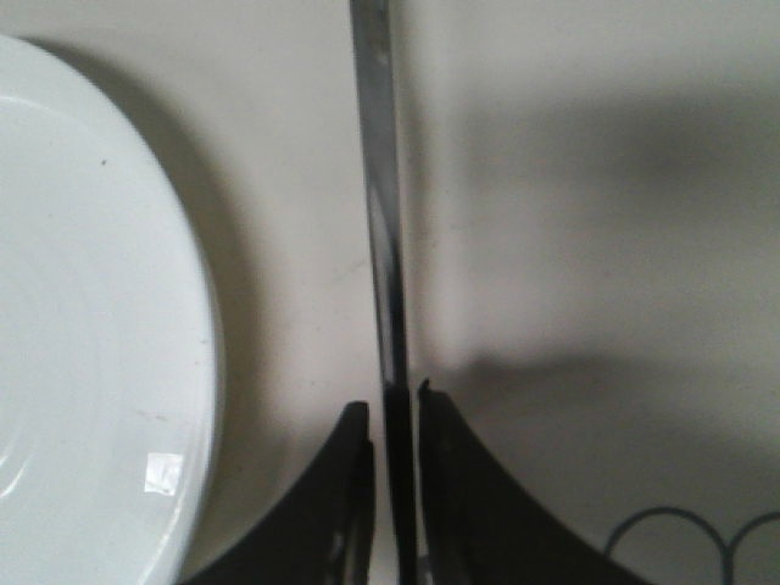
(1) How should I move — left/right, up/down — so the gripper aims at the white plate @ (110, 347) (cm)?
Solution: Left by 7.2 centimeters / up by 0.1 centimeters.
(2) What distance along the pointing axis separates the jaws from the white plate @ (110, 347) (cm)?
Solution: About 3.7 centimeters.
